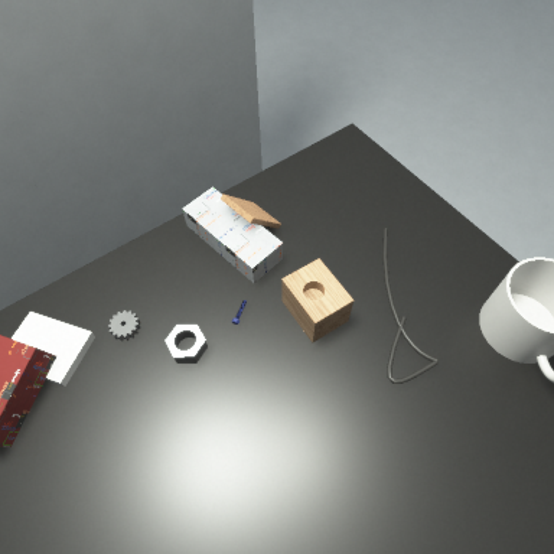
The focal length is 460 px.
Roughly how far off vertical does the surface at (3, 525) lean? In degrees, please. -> Approx. 90°.
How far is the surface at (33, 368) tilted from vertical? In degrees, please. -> Approx. 1°.
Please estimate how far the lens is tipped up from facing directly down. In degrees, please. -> Approx. 31°.
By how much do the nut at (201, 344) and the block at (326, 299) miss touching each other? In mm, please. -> Approx. 103 mm.
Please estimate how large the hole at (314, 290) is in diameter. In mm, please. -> Approx. 24 mm.
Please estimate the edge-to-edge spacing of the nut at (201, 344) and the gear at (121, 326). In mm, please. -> Approx. 42 mm.
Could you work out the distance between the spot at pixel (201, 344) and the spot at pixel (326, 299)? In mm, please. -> Approx. 146 mm.
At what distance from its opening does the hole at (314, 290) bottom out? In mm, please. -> Approx. 17 mm.
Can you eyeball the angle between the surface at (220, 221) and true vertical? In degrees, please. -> Approx. 90°.
